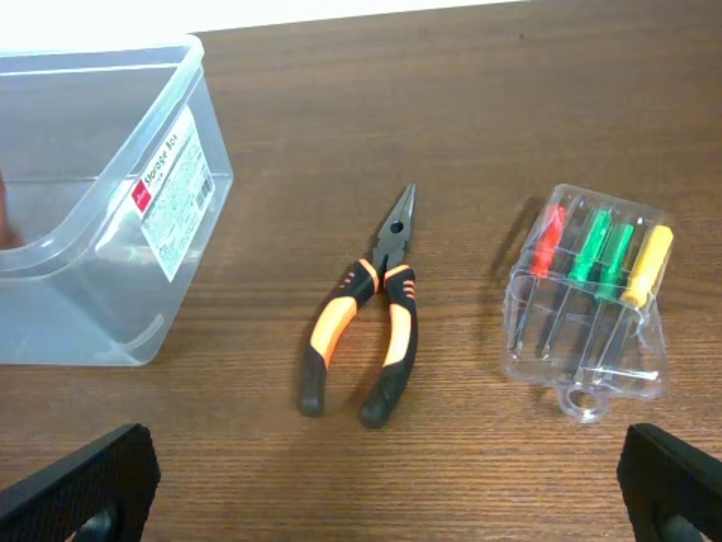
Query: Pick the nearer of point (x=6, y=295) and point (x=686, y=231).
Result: point (x=6, y=295)
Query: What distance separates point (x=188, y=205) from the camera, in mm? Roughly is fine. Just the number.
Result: 293
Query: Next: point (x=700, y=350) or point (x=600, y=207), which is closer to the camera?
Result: point (x=700, y=350)
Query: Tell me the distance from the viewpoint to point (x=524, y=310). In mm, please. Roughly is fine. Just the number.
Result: 260
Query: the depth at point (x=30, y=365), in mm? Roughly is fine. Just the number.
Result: 282
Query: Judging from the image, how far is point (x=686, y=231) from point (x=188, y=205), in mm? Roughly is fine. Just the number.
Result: 298
